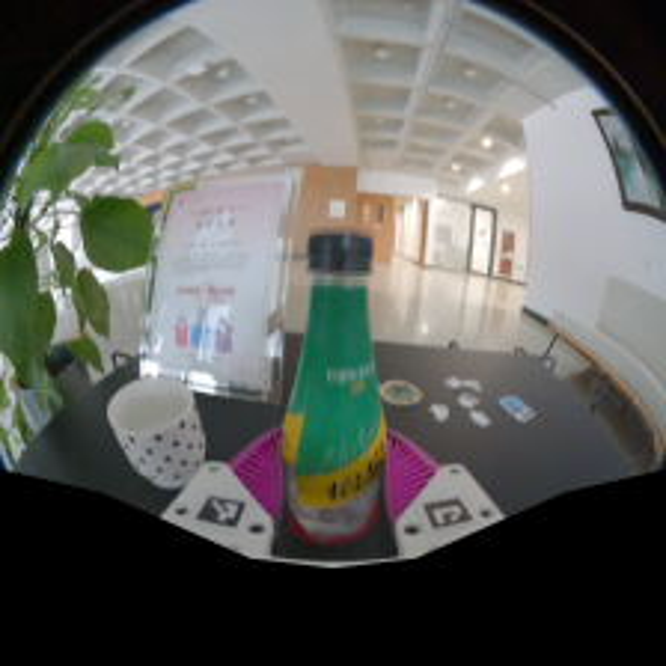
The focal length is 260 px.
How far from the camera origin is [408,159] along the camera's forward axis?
5.373 m

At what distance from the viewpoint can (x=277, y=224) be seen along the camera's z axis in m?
0.334

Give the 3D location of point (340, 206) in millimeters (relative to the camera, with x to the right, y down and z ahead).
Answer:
(196, -3443, 6556)

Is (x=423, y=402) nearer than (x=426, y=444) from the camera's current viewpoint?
No

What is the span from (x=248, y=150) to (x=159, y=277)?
6.857 meters

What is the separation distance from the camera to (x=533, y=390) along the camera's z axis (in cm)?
41.3

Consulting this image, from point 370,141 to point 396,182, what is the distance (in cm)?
180.1

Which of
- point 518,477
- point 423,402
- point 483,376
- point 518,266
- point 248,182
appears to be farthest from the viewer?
point 518,266

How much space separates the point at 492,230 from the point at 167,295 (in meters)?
7.828

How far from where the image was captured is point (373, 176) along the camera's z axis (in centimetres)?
629.9

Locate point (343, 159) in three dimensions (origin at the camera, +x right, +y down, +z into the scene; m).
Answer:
(0.255, -4.362, 5.494)

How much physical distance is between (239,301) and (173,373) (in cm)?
15.3

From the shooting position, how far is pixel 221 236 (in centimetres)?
33.4

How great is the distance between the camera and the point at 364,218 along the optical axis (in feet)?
21.901

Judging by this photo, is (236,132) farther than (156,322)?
Yes

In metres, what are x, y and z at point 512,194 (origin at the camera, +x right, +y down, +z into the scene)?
(4.394, -3.365, 4.485)

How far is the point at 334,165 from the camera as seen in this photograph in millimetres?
5990

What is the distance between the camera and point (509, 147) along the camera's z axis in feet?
9.686

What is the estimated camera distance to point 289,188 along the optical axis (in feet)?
1.083

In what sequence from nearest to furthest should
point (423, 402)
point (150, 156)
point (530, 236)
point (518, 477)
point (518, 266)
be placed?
point (518, 477) → point (423, 402) → point (530, 236) → point (150, 156) → point (518, 266)

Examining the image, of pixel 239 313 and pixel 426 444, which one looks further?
pixel 239 313

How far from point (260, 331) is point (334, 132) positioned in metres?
5.268

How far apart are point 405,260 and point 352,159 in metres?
3.110
